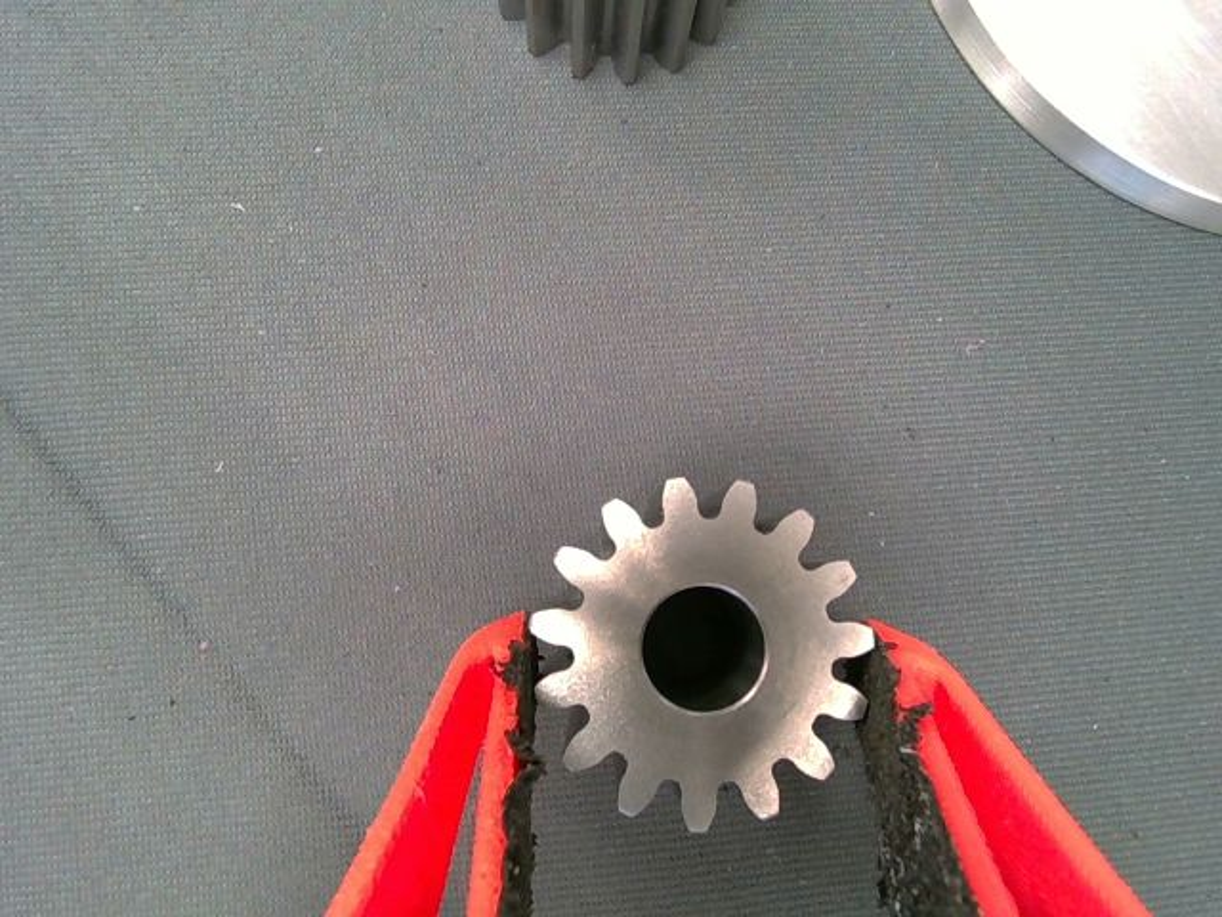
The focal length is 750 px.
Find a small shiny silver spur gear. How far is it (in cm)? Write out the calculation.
Location: (707, 644)
Opposite edges: (658, 525), (762, 819)
Size in the image = √((762 - 658)² + (819 - 525)²) = 312 px
Real size ≈ 3.6 cm
Distance = focal length · real size / size in the image = 750 · 3.6 / 312 = 8.7 cm
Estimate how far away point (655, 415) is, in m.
0.117
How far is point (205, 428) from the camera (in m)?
0.112
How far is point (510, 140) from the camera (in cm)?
12.2
